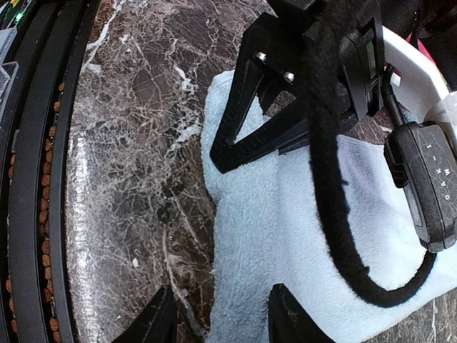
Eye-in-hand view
gripper-frame in-plane end effector move to the towel located at [270, 243] - Right 0.9 inches / up 0.3 inches
the towel located at [270, 243] forward distance from tips along the approach axis - 1.0 inches
